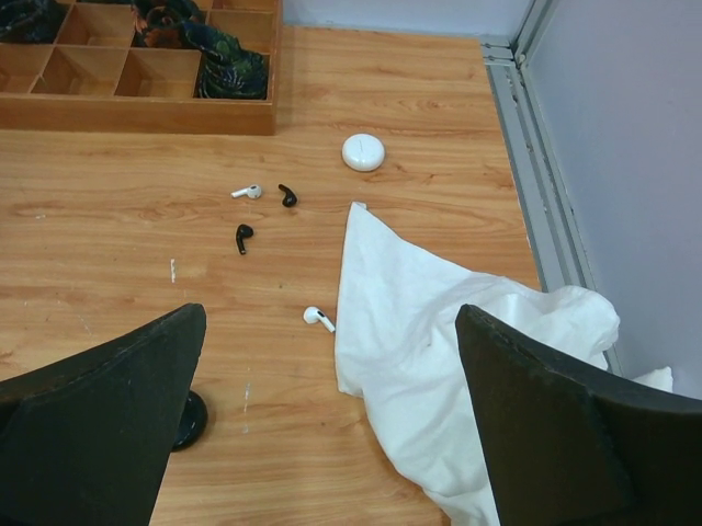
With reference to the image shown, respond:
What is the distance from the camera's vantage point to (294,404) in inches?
14.50

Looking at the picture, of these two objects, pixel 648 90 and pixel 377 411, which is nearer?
pixel 377 411

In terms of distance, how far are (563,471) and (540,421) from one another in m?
0.011

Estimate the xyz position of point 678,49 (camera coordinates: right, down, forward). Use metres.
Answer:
(0.310, -0.198, 0.397)

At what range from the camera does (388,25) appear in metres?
0.661

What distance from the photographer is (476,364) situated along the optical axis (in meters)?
0.129

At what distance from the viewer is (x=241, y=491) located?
0.333m

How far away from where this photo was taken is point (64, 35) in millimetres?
508

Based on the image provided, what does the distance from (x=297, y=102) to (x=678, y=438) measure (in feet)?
1.816

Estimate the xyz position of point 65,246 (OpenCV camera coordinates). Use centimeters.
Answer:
(-28.3, -1.4, 42.3)

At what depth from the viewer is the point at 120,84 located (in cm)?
48.5

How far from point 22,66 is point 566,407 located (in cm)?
66.0

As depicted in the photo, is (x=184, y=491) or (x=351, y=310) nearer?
(x=184, y=491)

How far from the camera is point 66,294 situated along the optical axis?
399mm

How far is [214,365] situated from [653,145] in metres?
0.476

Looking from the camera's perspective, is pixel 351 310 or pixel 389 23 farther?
pixel 389 23

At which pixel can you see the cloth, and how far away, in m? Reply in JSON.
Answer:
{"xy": [439, 341], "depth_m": 0.359}

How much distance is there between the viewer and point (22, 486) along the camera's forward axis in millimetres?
68
